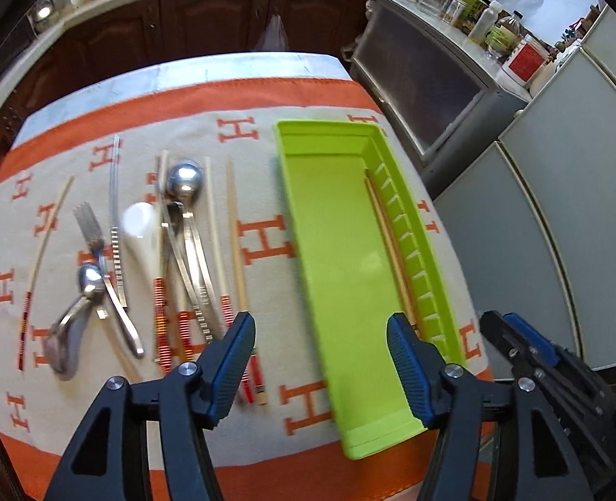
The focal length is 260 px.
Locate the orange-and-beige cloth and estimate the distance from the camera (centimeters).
x=259, y=243, 24 centimetres
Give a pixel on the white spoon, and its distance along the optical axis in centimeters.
x=142, y=226, 20 centimetres
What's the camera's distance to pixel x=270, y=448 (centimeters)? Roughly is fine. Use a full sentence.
Pixel x=270, y=448 has a depth from the camera of 17 centimetres.
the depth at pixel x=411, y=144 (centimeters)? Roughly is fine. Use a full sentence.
Measured from the camera, pixel x=411, y=144 is 68 centimetres away.
